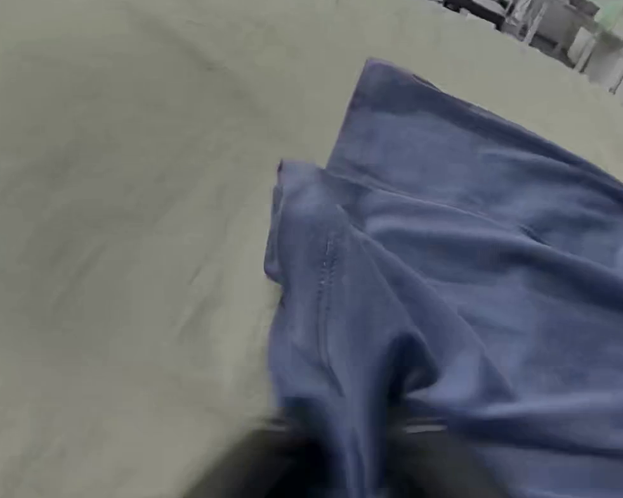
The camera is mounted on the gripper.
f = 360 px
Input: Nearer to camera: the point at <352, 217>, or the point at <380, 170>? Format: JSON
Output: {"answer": "point at <352, 217>"}
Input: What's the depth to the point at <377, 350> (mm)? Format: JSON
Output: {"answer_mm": 114}
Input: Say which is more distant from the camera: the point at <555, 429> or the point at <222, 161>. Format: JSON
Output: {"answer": "point at <222, 161>"}
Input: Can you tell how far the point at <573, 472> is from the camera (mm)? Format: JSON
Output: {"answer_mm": 96}
